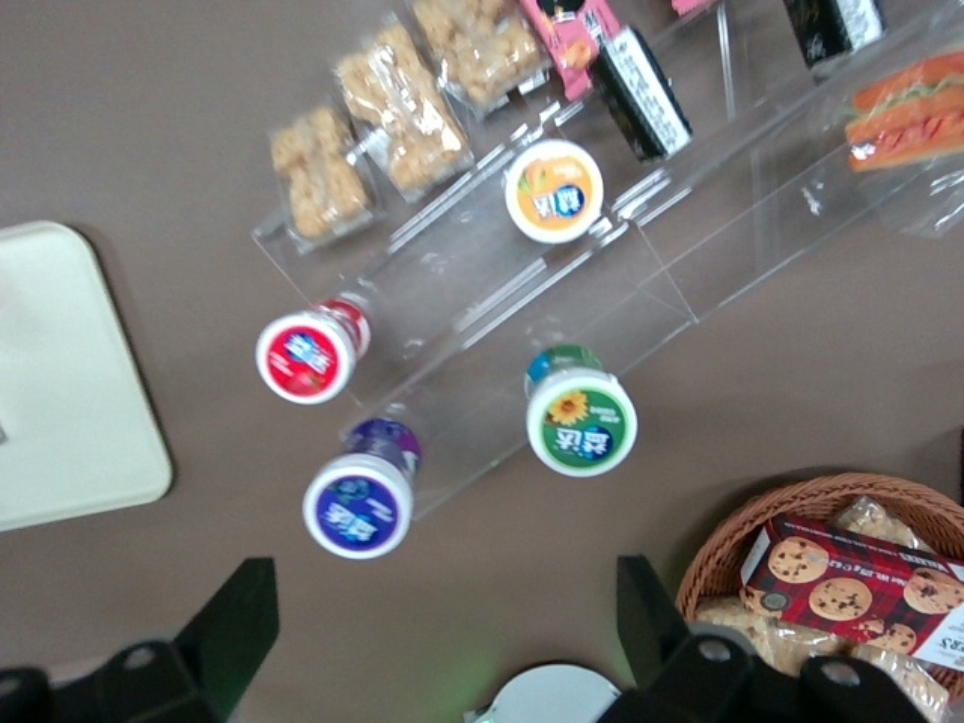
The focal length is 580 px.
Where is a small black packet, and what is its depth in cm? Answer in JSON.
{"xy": [630, 82], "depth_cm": 33.5}
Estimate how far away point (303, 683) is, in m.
0.613
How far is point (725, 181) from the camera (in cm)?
47.9
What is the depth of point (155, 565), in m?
0.579
